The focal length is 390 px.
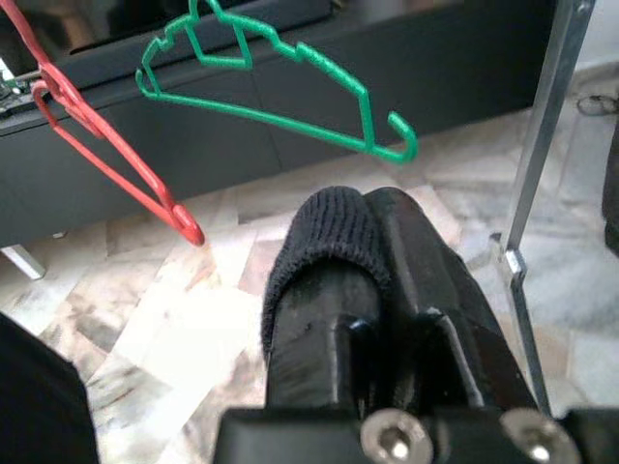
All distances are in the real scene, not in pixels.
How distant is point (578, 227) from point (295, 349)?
46.05 inches

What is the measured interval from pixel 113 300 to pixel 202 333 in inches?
15.21

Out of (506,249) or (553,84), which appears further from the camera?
(506,249)

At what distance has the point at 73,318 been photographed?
121.6cm

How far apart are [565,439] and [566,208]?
1219 millimetres

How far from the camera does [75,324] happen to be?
119.5 centimetres

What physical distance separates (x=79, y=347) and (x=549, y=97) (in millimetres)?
1246

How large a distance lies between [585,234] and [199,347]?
102.8 centimetres

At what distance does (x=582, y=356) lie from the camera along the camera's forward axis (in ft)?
2.582

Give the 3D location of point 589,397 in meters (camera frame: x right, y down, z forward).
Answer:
(0.524, 0.314, 0.735)

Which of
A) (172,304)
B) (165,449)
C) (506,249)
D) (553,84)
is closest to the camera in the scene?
(553,84)

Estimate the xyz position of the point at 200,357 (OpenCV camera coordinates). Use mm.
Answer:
(-276, 325, 1000)

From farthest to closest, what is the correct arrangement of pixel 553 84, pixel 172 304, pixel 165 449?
pixel 172 304, pixel 165 449, pixel 553 84

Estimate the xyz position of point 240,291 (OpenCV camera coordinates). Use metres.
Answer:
(-0.199, 0.179, 1.137)

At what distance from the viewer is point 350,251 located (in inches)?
2.66

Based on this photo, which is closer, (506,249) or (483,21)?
(506,249)

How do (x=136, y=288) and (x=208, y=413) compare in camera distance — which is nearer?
(x=208, y=413)

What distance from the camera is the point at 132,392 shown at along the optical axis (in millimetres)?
970

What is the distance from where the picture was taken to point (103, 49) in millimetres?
1017

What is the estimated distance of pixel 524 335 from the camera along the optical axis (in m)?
0.667

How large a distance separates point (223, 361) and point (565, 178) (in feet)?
3.602

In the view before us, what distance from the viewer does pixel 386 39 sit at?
92.3 centimetres

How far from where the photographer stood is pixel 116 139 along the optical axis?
0.251m
